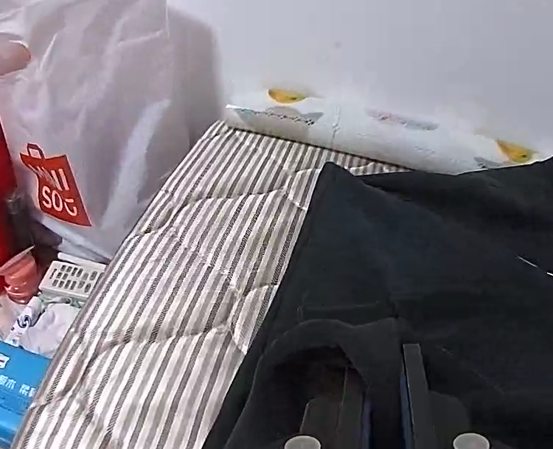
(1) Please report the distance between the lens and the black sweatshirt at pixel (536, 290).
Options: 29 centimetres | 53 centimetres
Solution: 29 centimetres
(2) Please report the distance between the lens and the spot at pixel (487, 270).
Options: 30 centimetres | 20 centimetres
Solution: 30 centimetres
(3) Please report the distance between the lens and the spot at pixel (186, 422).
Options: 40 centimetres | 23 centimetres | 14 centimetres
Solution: 23 centimetres
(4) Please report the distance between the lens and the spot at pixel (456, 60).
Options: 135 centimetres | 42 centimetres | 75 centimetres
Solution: 42 centimetres
